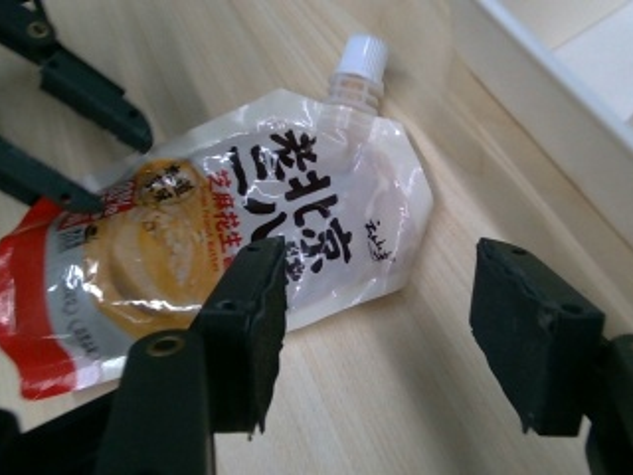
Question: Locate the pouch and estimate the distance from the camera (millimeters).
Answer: <216, 238>, 158 mm

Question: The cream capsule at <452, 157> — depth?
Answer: I can't find the cream capsule in this picture.

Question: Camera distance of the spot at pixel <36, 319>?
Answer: 155 mm

